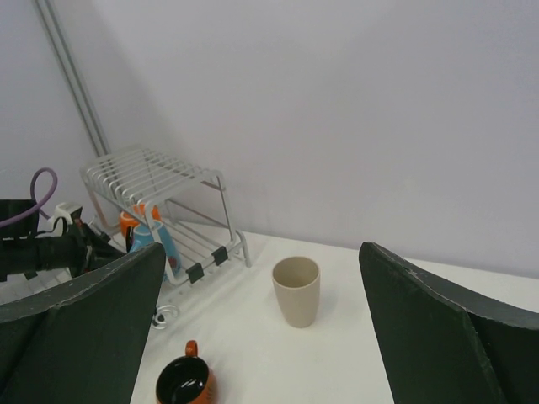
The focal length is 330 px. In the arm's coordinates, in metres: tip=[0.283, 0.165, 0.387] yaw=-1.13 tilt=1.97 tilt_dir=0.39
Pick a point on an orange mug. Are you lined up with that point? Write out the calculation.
Orange mug: pixel (188, 382)
Spot straight below the gripper: below the picture
Gap right in the picture ≈ -0.152 m
Gap up in the picture ≈ 0.184 m
Picture right, in the arm's axes = (cos(yaw), sin(yaw)) = (cos(-1.13), sin(-1.13)) = (0.427, -0.904)
Picture up, in the arm's axes = (-sin(yaw), cos(yaw)) = (0.904, 0.427)
Move = gap right × picture right + gap up × picture up = -0.152 × (0.427, -0.904) + 0.184 × (0.904, 0.427) = (0.101, 0.216) m
Goal = tip + move = (0.283, 0.165) + (0.101, 0.216) = (0.384, 0.381) m
Distance to move = √(0.101² + 0.216²) = 0.238 m
Lined up (within 0.02 m)? 0.238 ≥ 0.02, so no
